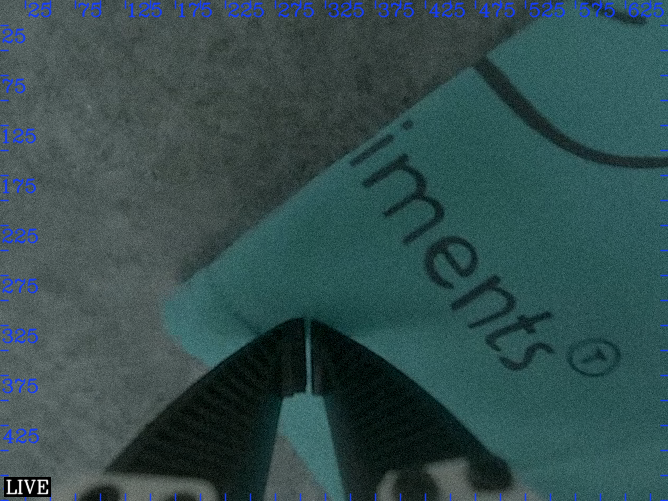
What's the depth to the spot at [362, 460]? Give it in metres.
Looks like 0.084 m.
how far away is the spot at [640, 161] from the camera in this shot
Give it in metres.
Approximately 0.113 m.
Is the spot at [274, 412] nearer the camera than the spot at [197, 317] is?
yes
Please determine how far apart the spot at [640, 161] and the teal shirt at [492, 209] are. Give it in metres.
approx 0.035 m
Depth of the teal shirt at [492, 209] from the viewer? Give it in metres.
0.121 m or so.
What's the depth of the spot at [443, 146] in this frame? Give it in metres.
The depth is 0.119 m.
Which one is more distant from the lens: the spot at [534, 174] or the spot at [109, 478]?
Looks like the spot at [534, 174].
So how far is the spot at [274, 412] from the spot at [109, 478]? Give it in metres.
It's about 0.041 m.
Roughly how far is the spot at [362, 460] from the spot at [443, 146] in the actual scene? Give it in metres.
roughly 0.076 m
